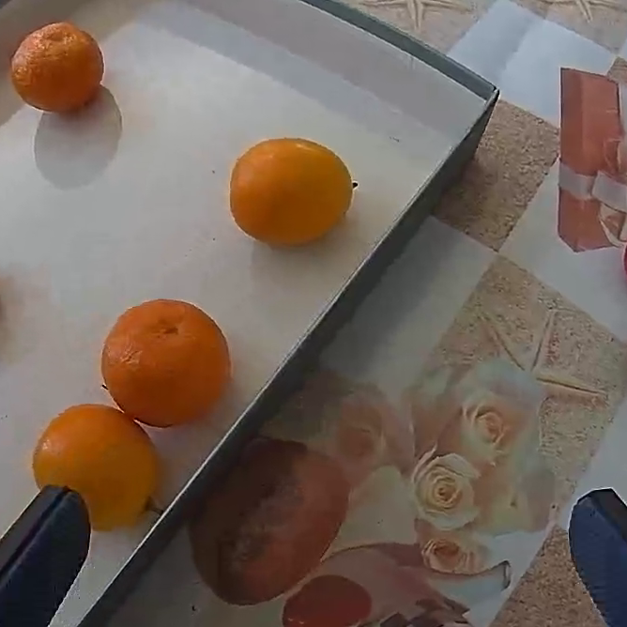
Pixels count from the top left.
> Is the measured width of the orange near (166, 362) above 20 mm?
Yes.
> Which way does the orange near (166, 362) need to move, left or right, to be horizontally centred in the photo?
Right.
